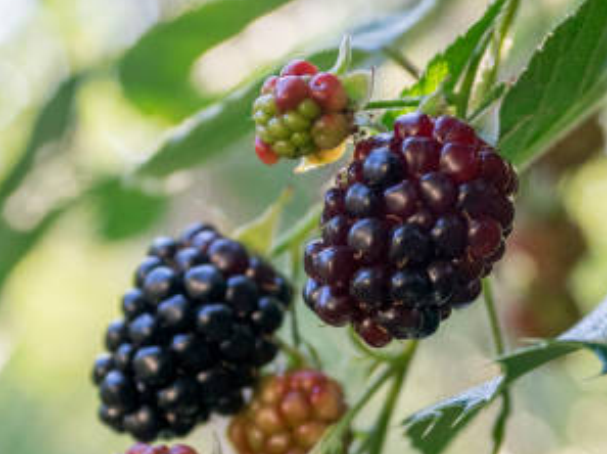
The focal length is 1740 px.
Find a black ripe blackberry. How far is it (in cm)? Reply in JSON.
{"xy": [409, 230], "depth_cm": 14.9}
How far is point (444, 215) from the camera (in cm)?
14.9
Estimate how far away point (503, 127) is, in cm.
15.6
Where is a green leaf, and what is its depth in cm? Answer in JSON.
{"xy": [209, 29], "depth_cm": 26.3}
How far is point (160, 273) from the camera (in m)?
0.188
